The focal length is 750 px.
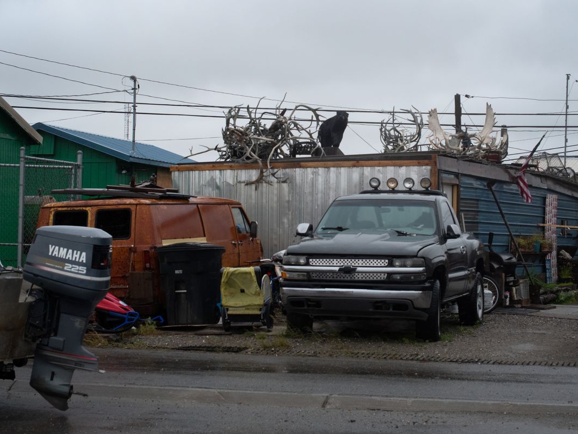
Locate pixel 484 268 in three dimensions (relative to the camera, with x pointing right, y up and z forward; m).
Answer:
(3.40, -0.89, 12.93)

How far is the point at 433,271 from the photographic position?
9490mm

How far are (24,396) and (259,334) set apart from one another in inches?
169

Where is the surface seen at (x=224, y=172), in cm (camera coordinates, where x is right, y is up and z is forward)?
(-139, 95, 1614)

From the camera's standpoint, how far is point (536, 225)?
710 inches

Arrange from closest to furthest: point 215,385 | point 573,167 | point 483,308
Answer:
1. point 215,385
2. point 483,308
3. point 573,167

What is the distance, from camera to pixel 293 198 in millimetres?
15312

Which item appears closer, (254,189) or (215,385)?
(215,385)

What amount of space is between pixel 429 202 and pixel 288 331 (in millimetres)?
2796

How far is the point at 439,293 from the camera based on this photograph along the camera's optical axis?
961 centimetres

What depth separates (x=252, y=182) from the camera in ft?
51.3

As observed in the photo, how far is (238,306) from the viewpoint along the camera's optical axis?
1063 cm

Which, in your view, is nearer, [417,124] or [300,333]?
[300,333]

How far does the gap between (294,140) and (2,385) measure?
1047 cm

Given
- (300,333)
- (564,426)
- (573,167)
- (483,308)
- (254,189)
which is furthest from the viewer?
(573,167)

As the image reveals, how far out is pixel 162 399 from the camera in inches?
260

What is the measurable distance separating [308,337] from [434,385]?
3.15 metres

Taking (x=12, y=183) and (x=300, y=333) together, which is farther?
(x=12, y=183)

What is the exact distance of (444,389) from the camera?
7041 mm

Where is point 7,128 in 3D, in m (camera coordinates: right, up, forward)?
(-7.05, 2.21, 18.77)

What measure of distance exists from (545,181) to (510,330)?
822 cm

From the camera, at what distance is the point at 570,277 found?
62.1ft

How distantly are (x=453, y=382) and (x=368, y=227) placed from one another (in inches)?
144
